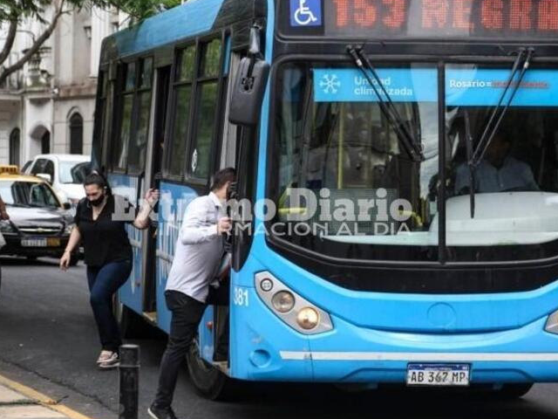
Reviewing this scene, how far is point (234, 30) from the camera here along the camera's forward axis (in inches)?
364

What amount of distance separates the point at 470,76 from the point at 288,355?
2028 mm

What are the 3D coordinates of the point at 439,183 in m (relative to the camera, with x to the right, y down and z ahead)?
(0.98, -0.16, 8.45)

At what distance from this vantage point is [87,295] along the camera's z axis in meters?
18.1

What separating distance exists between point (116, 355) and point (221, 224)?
3685 millimetres

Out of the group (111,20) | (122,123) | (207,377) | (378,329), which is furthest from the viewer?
(111,20)

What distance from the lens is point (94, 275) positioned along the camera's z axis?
39.7ft

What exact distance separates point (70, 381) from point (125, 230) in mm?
1447

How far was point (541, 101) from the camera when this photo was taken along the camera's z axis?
854 cm

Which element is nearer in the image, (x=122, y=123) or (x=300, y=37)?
(x=300, y=37)

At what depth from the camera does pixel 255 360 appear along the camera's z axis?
27.6 ft

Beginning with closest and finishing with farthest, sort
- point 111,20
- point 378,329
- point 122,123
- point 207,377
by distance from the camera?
point 378,329, point 207,377, point 122,123, point 111,20

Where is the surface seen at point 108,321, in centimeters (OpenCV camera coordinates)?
(-145, 95, 1181)

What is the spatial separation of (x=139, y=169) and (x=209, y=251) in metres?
3.30

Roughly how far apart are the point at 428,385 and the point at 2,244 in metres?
9.08

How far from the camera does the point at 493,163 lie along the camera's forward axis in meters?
8.52

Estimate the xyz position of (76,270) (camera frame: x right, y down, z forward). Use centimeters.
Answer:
(-325, 97, 2226)

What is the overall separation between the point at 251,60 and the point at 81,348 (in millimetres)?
5558

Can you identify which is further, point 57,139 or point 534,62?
point 57,139

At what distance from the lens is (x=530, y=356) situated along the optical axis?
8478 millimetres

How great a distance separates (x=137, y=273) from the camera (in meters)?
12.3

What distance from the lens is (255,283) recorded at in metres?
8.42

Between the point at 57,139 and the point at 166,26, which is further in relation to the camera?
the point at 57,139
